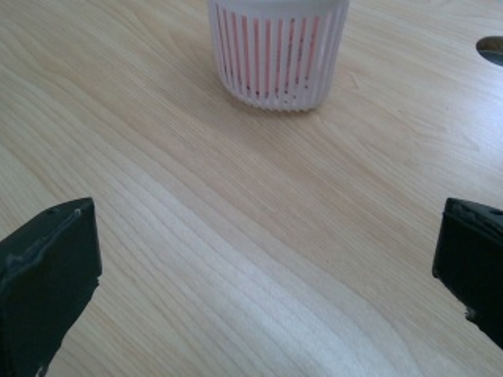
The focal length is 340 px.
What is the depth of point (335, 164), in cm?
23.6
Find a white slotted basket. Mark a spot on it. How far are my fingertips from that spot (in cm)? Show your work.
Where the fingertips would meet: pixel (261, 214), depth ≈ 11.2 cm
White slotted basket: pixel (275, 35), depth ≈ 20.2 cm
Forward = object depth - fingertip depth = 20.2 - 11.2 = 9.0 cm
Right of the fingertips ≈ 1.6 cm
Down from the fingertips ≈ -10.0 cm
Straight-line distance = sqrt(forward^2 + right^2 + down^2) = sqrt(9.0^2 + 1.6^2 + (-10.0)^2) = 13.5 cm
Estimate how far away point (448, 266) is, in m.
0.085
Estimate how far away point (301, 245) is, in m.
0.201
